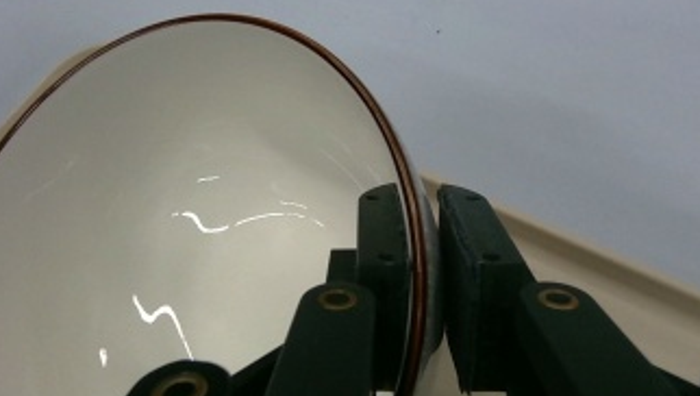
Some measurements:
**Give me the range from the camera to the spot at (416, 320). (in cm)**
7.1

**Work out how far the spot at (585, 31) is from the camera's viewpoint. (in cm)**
19.1

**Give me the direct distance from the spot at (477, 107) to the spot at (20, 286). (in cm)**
16.1

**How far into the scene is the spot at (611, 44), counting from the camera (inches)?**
7.3

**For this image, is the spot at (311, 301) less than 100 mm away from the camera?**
yes

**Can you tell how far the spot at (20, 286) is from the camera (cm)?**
12.3

